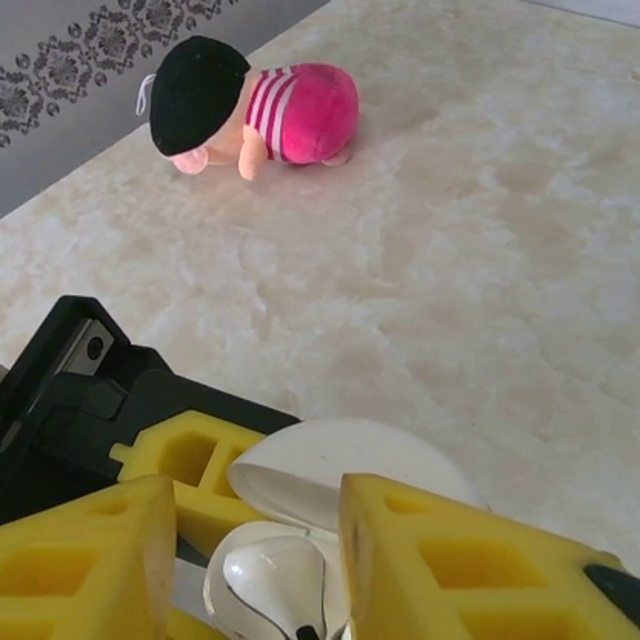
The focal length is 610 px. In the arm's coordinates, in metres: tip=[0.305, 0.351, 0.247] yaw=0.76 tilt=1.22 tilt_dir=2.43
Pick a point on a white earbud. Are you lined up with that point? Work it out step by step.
White earbud: pixel (276, 574)
Where the gripper would land if it went straight down: (287, 542)
Offset right in the picture ≈ -0.002 m
Offset up in the picture ≈ -0.005 m
Picture right, in the arm's axes = (cos(yaw), sin(yaw)) = (cos(0.76), sin(0.76)) = (0.725, 0.689)
Picture up, in the arm's axes = (-sin(yaw), cos(yaw)) = (-0.689, 0.725)
Move = offset right × picture right + offset up × picture up = -0.002 × (0.725, 0.689) + (-0.005) × (-0.689, 0.725) = (0.002, -0.005) m
Target = tip + move = (0.305, 0.351) + (0.002, -0.005) = (0.307, 0.346) m
Length of the move = √(0.002² + (-0.005)²) = 0.005 m
Lined up (within 0.02 m)? 0.005 < 0.02, so yes
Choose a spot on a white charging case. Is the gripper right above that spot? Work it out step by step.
White charging case: pixel (290, 477)
Where the gripper would land if it went straight down: (287, 542)
Offset right in the picture ≈ 0.004 m
Offset up in the picture ≈ 0.006 m
Picture right, in the arm's axes = (cos(yaw), sin(yaw)) = (cos(0.76), sin(0.76)) = (0.725, 0.689)
Picture up, in the arm's axes = (-sin(yaw), cos(yaw)) = (-0.689, 0.725)
Move = offset right × picture right + offset up × picture up = 0.004 × (0.725, 0.689) + 0.006 × (-0.689, 0.725) = (-0.001, 0.007) m
Target = tip + move = (0.305, 0.351) + (-0.001, 0.007) = (0.304, 0.358) m
Length of the move = √((-0.001)² + 0.007²) = 0.007 m
Lined up (within 0.02 m)? 0.007 < 0.02, so yes
